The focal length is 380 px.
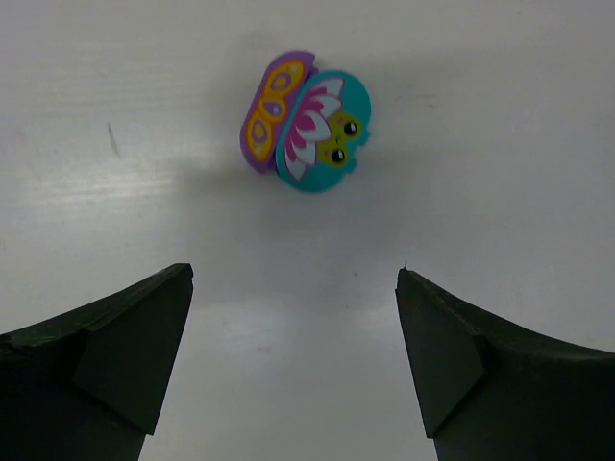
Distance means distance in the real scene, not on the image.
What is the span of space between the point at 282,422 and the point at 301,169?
0.574 ft

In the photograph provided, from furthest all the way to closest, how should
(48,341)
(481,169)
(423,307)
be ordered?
(481,169) → (423,307) → (48,341)

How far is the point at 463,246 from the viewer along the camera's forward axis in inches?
9.88

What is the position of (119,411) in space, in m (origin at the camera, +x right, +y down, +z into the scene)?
(-0.048, 0.045, 0.095)

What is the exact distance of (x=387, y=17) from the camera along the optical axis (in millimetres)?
212

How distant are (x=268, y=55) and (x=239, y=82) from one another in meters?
0.021

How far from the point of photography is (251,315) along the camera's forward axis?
0.236m

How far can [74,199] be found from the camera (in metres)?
0.204

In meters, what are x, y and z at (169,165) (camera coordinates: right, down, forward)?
(-0.076, -0.038, 0.209)

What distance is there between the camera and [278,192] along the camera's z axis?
222mm

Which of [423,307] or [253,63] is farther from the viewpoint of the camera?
[253,63]

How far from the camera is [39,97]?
19.1 centimetres

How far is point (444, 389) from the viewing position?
9.7 centimetres

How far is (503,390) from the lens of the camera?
0.068m

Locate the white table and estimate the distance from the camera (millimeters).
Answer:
[500,144], 240 millimeters

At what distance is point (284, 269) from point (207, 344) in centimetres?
6.8

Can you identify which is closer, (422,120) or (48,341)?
(48,341)

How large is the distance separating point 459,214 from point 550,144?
76mm
